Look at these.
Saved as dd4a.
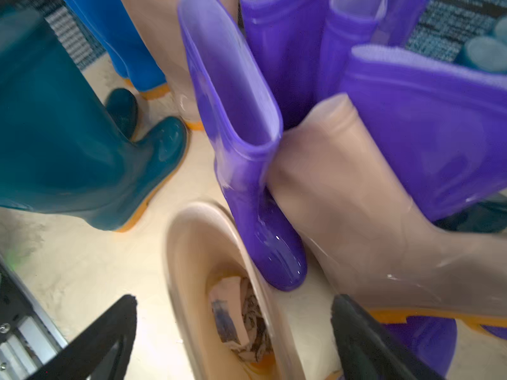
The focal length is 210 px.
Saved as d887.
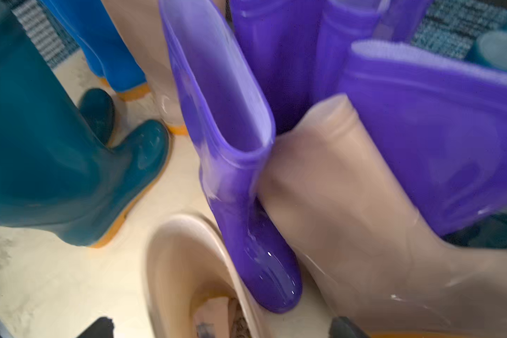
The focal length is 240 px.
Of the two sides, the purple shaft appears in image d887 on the right.
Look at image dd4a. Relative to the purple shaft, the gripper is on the left.
